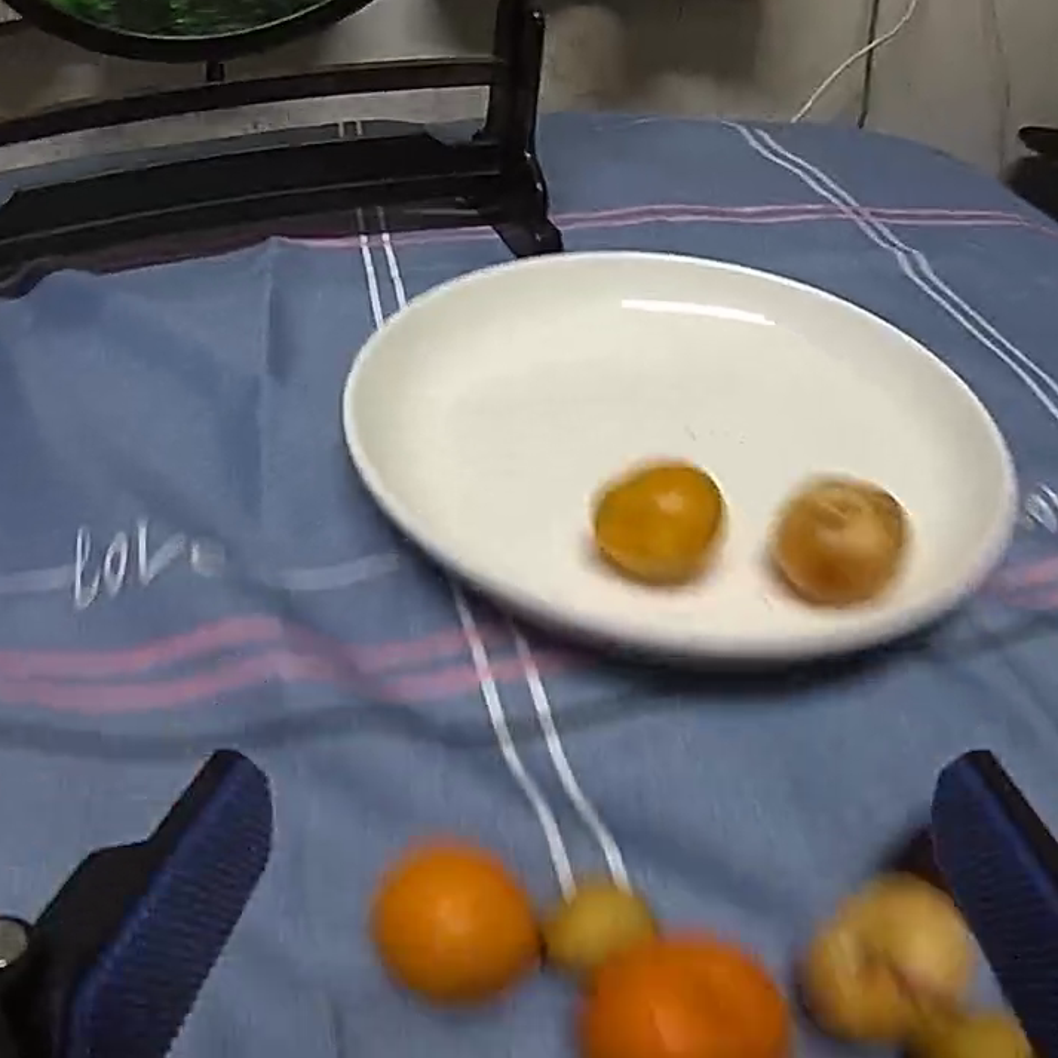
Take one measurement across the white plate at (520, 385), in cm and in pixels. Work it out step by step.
Physical span ≈ 24.7 cm
Edge pixels: (343, 401), (1016, 513)
Span in pixels = √((1016 - 343)² + (513 - 401)²) = 682 px
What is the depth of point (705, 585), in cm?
30.2
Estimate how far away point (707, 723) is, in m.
0.265
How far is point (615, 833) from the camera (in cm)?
23.4
